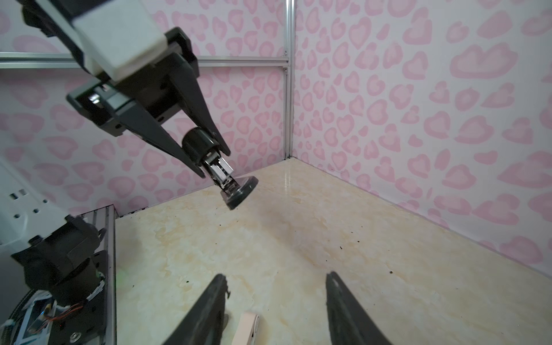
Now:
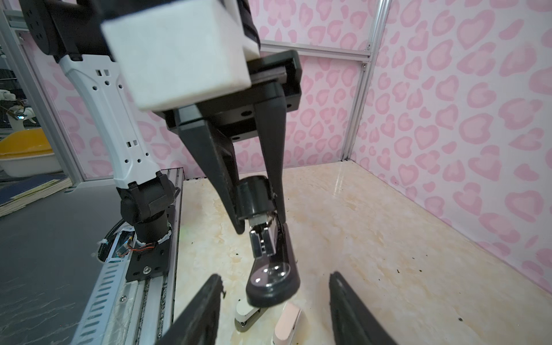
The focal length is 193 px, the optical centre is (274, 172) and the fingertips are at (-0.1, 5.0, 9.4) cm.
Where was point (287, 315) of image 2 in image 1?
[244, 325]
